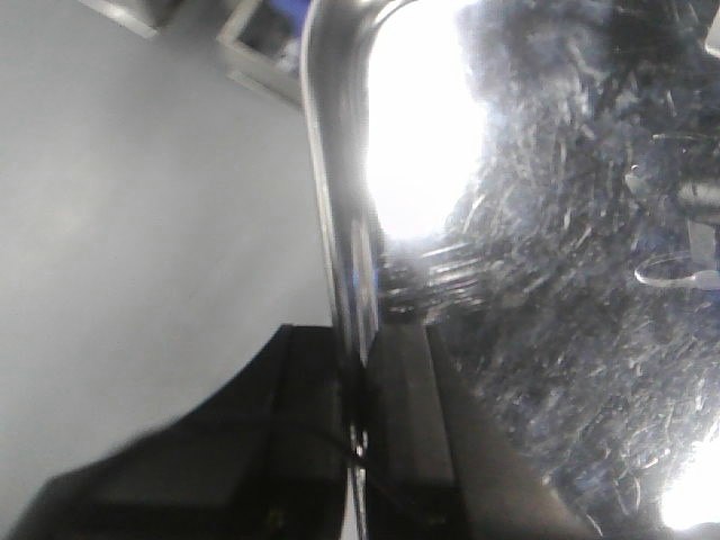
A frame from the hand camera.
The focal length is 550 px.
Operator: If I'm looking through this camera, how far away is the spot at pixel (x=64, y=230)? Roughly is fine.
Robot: approx. 105 centimetres
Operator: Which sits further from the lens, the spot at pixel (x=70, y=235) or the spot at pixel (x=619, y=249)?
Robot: the spot at pixel (x=70, y=235)
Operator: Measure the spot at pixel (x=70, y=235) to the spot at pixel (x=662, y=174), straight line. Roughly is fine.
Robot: approx. 107 centimetres
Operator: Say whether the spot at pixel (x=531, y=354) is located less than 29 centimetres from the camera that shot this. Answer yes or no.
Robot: yes
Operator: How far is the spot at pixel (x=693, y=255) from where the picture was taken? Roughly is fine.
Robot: approx. 16 centimetres
